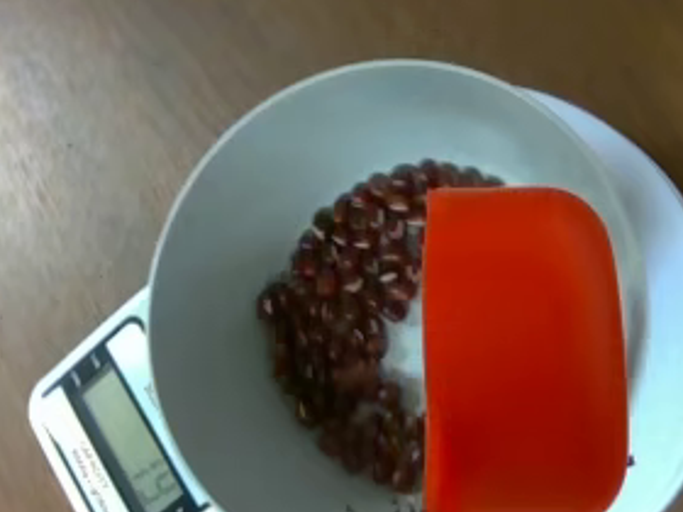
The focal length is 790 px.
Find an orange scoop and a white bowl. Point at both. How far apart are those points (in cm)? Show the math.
Orange scoop: at (525, 327), depth ≈ 11.4 cm
White bowl: at (379, 113), depth ≈ 20.7 cm
Offset across the image ≈ 5.7 cm
Depth offset = 20.7 - 11.4 = 9.3 cm
Distance = √(offset across the image² + depth offset²) = √(5.7² + 9.3²) = 10.9 cm
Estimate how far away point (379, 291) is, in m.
0.22
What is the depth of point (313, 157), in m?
0.22
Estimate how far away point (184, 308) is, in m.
0.20
